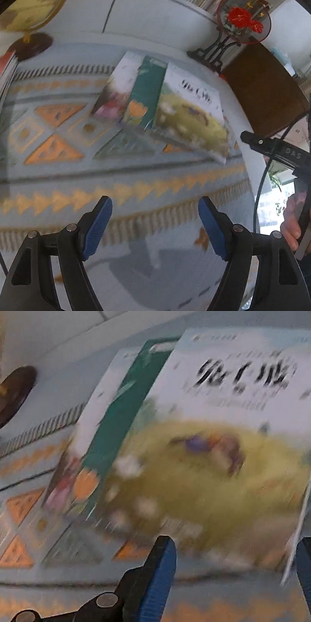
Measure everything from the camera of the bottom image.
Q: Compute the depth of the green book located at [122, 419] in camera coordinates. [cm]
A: 29.0 centimeters from the camera.
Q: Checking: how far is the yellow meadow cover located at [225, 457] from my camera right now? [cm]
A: About 20.8 centimeters.
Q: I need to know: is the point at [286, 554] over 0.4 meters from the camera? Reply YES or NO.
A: NO
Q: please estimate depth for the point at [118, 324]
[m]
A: Approximately 0.431 meters.
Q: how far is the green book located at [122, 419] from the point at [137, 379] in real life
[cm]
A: About 5.5 centimeters apart.
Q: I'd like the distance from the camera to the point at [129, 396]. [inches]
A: I'd say 11.9 inches.
